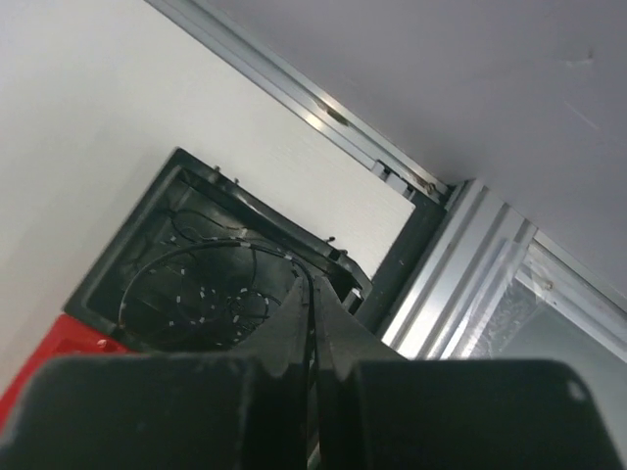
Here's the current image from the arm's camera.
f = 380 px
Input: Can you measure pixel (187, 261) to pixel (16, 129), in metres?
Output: Roughly 0.162 m.
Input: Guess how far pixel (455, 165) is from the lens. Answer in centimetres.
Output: Roughly 37.4 cm.
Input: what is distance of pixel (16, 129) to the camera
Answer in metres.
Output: Roughly 0.285 m.
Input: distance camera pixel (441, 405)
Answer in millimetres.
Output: Roughly 31 mm.
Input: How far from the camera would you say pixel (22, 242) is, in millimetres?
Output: Roughly 285 mm.
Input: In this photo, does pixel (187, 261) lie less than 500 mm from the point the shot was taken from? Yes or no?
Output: Yes.
